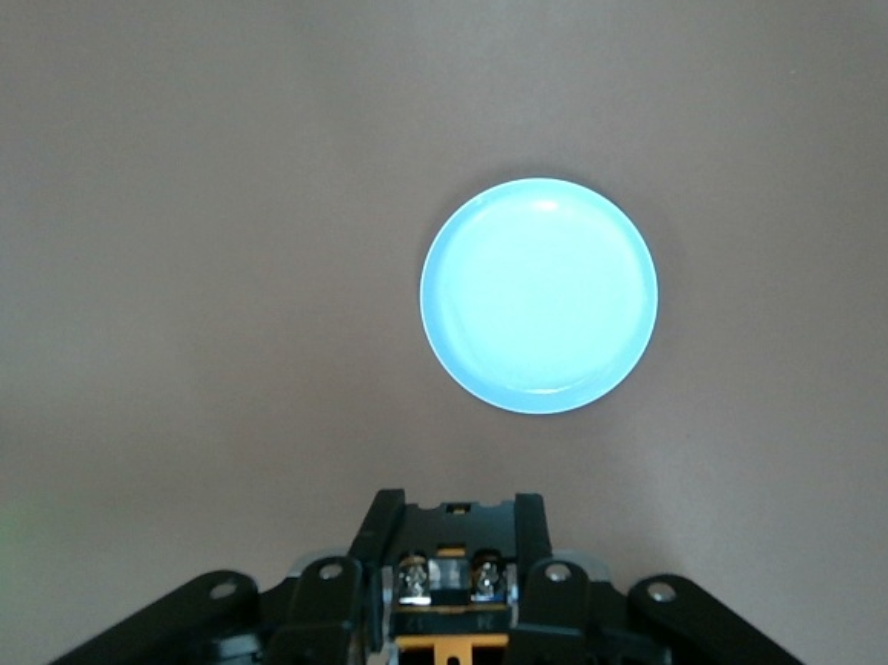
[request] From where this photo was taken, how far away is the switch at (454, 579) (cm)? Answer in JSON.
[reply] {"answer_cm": 13.1}
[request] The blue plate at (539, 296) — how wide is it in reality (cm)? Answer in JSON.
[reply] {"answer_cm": 18.7}
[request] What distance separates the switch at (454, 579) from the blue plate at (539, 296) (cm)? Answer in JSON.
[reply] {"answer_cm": 36.1}
